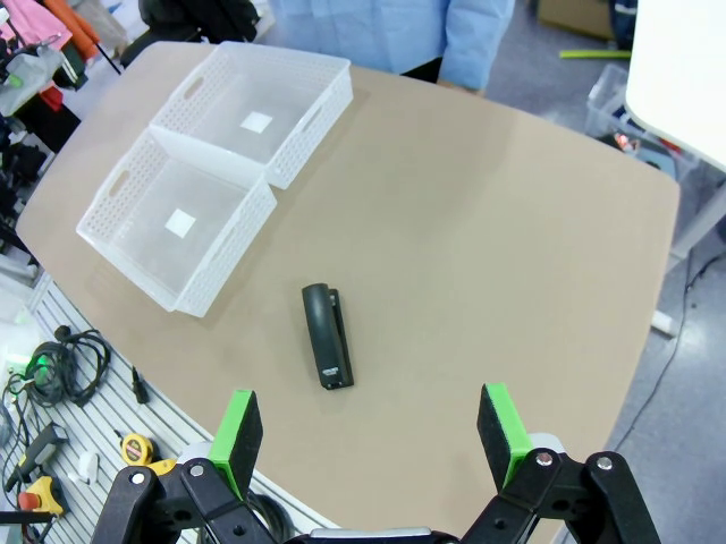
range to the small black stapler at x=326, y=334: 44 cm.
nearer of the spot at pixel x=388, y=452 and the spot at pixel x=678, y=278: The spot at pixel x=388, y=452.
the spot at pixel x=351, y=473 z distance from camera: 42 cm.
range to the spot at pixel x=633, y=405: 113 cm.
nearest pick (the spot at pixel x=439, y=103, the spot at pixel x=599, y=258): The spot at pixel x=599, y=258.
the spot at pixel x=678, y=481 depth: 99 cm.
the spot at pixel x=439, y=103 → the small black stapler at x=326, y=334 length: 38 cm.
